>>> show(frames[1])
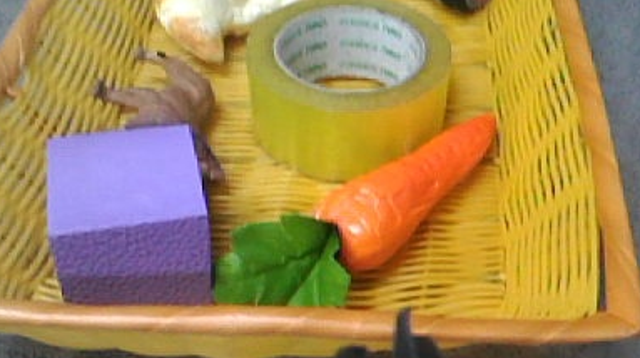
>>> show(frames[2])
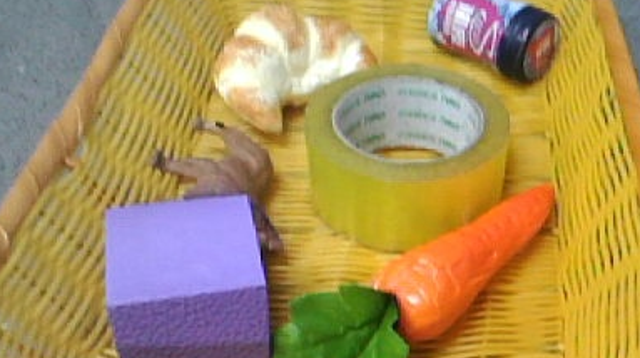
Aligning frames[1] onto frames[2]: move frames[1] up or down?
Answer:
down
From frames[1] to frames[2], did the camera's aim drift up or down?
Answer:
up
